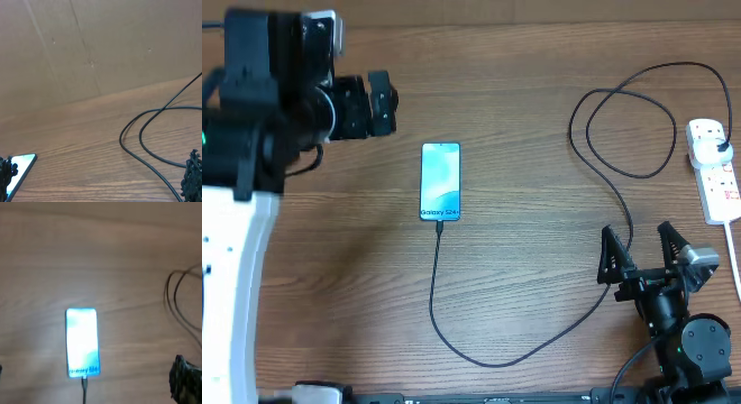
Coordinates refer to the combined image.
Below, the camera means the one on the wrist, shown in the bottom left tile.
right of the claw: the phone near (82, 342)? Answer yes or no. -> No.
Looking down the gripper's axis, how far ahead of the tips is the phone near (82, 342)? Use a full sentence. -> The phone near (82, 342) lies ahead of the gripper tips, along the gripper axis, by 277 mm.
